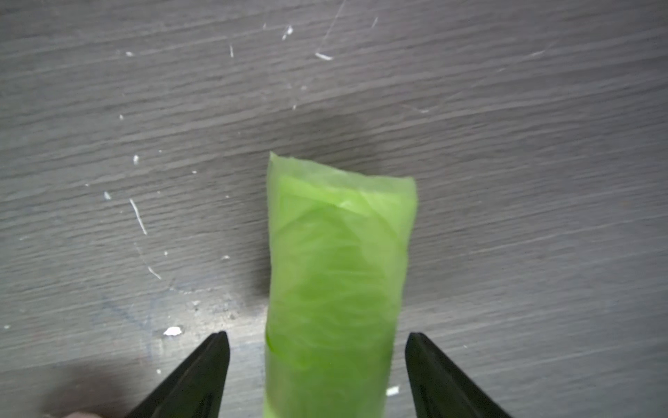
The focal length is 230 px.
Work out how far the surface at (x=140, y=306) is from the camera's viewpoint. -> 11.5 cm
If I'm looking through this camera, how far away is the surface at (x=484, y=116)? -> 10.8 cm
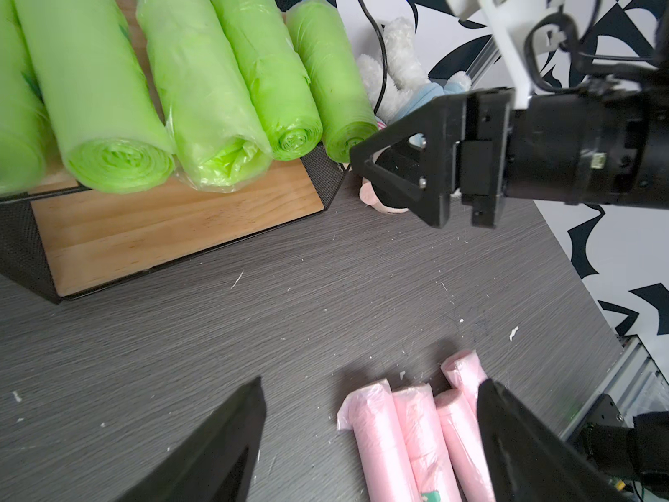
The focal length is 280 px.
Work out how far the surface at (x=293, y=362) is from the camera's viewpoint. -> 33.9 cm
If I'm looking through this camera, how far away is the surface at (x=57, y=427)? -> 26.8 cm
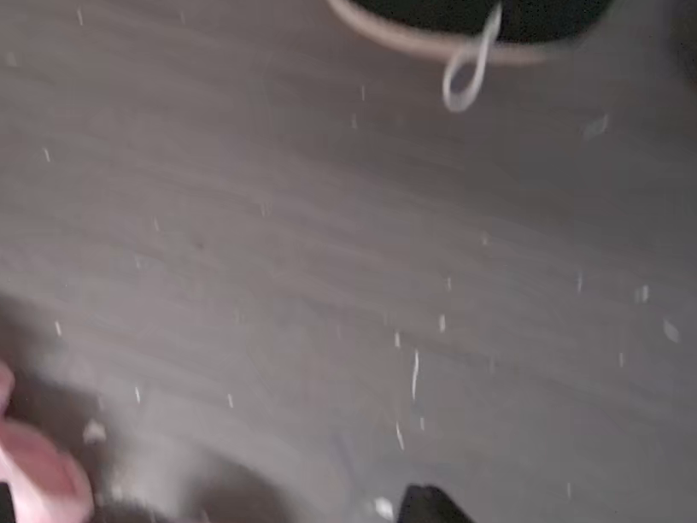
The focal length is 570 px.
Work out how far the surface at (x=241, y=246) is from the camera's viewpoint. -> 27.6 cm
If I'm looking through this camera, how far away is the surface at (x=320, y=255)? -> 27.9 cm
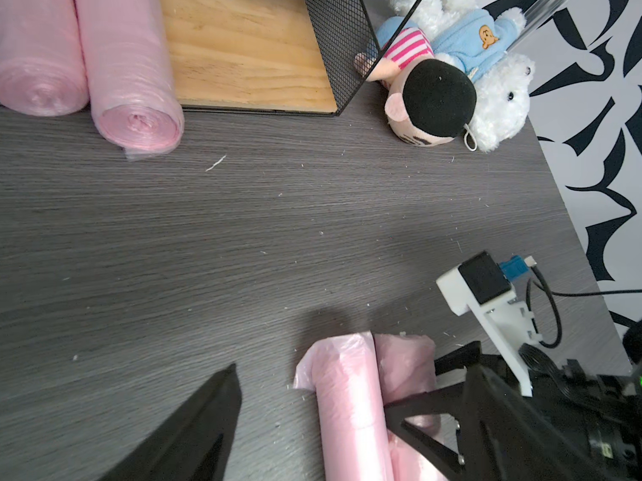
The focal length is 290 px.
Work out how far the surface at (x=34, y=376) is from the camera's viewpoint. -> 18.4 cm
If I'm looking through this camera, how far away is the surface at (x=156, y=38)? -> 20.9 cm
